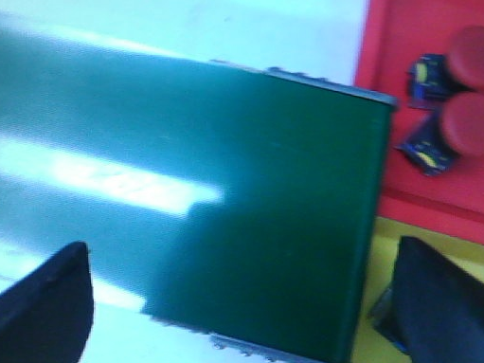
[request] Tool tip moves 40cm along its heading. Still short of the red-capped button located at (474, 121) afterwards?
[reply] no
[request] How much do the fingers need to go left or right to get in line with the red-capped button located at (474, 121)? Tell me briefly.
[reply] Roughly 12.7cm to the right.
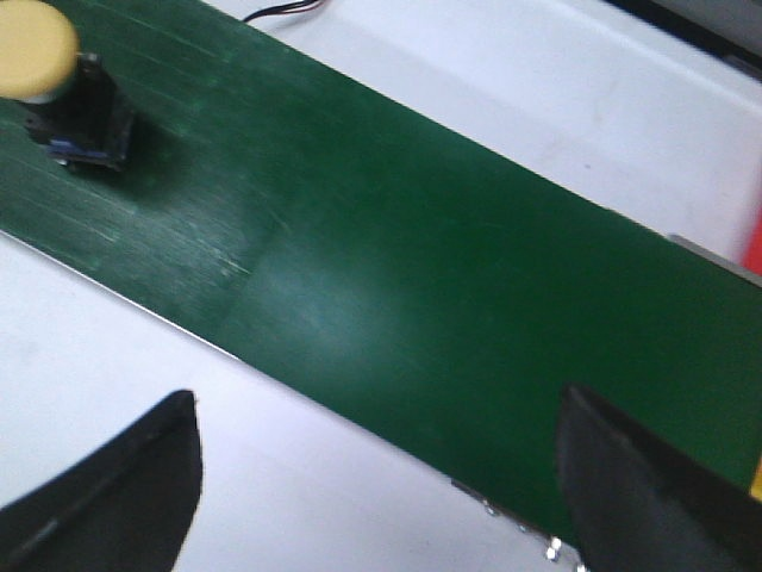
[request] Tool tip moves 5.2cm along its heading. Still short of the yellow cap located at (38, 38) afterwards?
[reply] yes
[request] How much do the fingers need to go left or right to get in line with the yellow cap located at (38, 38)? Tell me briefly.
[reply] Roughly 12.3cm to the left.
